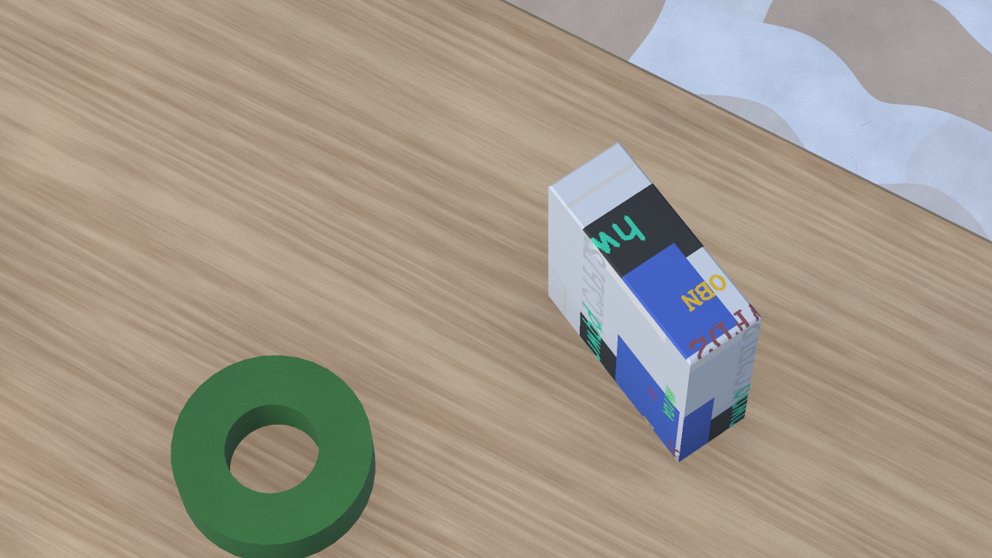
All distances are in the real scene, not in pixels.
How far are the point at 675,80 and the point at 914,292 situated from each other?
0.730m

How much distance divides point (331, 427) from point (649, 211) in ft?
0.445

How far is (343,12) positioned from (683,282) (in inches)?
8.28

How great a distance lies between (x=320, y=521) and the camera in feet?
3.113

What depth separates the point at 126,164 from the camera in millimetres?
1025

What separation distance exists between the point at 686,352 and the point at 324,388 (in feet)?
0.459

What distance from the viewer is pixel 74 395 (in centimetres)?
98.9

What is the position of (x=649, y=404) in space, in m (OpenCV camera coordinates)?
(0.052, 0.043, 0.965)

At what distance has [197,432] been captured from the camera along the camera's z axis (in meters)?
0.963

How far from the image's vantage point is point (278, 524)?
0.949 meters

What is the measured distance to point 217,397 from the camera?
967mm

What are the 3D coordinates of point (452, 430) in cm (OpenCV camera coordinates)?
(-1.5, 5.2, 98.2)

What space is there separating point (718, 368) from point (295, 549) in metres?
0.157

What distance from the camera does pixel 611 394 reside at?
3.235ft

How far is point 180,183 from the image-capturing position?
40.23 inches

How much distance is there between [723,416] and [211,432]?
0.570 feet

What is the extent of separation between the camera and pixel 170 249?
101.1cm

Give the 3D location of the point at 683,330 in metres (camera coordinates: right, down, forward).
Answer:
(0.059, 0.016, 0.898)
